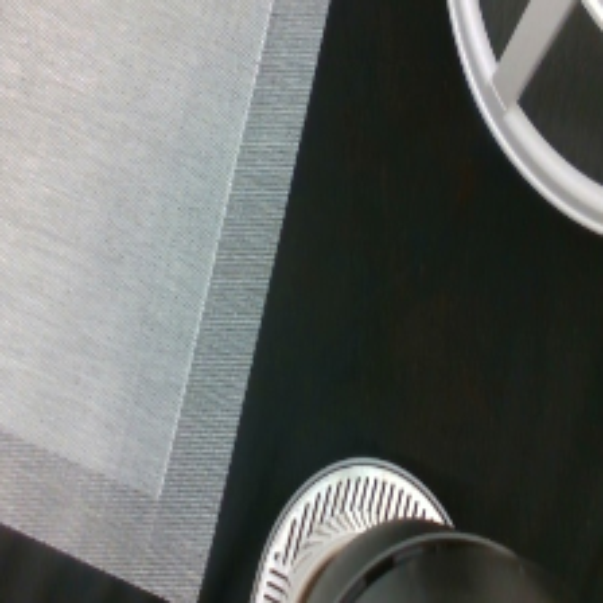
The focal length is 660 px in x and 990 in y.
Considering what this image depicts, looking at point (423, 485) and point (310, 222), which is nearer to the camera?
point (423, 485)

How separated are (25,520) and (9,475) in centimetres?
2.4

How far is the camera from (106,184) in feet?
1.603

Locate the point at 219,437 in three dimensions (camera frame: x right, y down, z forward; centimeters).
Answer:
(-6.5, 6.4, 46.9)

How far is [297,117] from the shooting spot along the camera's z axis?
1.625ft

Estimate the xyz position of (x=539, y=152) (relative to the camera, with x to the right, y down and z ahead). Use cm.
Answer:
(16.1, -7.0, 46.9)

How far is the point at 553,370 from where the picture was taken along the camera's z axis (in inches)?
18.78

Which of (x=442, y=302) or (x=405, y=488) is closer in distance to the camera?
(x=405, y=488)

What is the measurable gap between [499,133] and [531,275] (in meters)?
0.073

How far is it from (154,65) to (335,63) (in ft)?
0.444

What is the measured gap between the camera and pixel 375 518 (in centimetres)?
43.8

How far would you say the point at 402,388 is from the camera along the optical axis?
474 millimetres

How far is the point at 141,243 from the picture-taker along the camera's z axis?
1.589 feet

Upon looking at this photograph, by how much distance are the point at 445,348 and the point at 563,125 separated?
13.6 cm

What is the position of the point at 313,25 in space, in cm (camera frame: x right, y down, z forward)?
(0.2, -14.0, 50.4)

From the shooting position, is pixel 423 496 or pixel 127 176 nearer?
pixel 423 496

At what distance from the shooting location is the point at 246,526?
1.513 ft

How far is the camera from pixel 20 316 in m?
0.477

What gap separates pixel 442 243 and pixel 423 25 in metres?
0.113

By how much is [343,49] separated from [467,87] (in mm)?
95

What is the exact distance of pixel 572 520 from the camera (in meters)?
0.466
